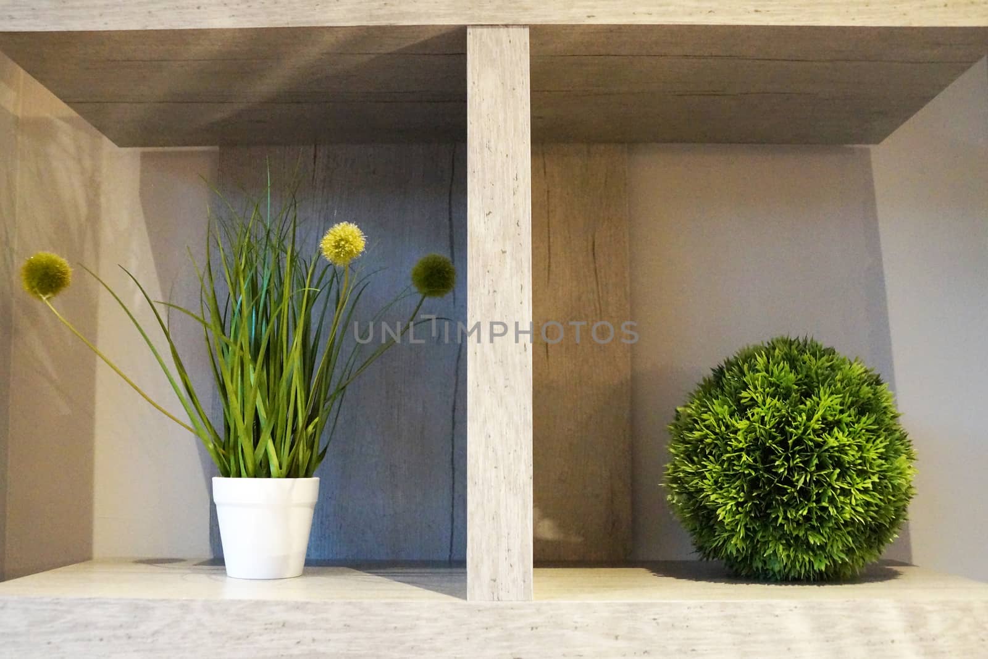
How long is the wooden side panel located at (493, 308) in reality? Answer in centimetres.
40.4
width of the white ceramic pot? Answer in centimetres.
7.8
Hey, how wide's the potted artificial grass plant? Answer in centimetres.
33.5
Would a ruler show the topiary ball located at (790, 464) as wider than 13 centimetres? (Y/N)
Y
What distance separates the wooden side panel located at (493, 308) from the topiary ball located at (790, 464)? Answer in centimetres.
26.2
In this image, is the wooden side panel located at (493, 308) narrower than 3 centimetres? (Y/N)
N
